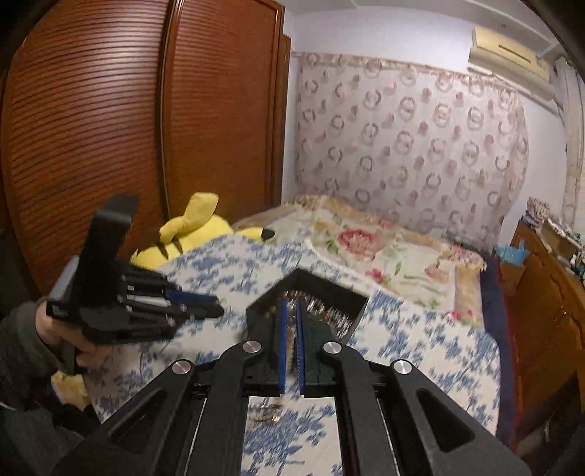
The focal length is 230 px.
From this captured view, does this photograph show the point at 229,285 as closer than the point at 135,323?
No

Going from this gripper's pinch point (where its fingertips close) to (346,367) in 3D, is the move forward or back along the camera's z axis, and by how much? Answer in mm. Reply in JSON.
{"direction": "back", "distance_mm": 62}

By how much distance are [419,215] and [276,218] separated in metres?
1.406

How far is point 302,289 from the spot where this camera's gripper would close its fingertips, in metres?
0.256

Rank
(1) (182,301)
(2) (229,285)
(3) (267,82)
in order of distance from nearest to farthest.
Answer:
(1) (182,301), (2) (229,285), (3) (267,82)

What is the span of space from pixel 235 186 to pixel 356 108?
1413mm

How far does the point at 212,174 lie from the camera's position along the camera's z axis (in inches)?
39.98

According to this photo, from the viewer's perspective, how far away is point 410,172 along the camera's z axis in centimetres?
173.1

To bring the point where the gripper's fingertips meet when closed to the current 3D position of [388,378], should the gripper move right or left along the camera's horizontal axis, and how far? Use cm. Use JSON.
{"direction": "right", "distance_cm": 3.4}

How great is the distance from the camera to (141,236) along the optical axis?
815mm

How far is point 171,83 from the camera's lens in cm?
62.3

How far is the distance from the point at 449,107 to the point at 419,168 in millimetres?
663

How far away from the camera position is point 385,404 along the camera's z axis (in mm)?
61

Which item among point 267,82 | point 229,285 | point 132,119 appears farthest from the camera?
point 267,82

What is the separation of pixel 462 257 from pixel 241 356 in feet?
4.583

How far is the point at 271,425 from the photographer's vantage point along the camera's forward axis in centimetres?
19.6

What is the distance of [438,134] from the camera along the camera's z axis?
1443mm

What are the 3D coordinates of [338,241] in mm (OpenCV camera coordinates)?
(240, -26, 1140)

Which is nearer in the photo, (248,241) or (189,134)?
(248,241)

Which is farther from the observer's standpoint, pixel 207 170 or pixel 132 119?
pixel 207 170

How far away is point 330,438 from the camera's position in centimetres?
18.3

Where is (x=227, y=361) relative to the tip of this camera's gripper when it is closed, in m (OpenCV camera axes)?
(-0.024, 0.004, -0.059)

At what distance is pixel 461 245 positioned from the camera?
1639 mm

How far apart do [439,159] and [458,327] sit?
5.887ft

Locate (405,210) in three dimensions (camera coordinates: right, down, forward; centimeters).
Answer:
(106.7, -33.8, 189.8)

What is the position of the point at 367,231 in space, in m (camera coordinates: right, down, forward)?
(0.447, -0.092, 1.272)

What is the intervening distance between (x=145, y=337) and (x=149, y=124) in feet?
2.912
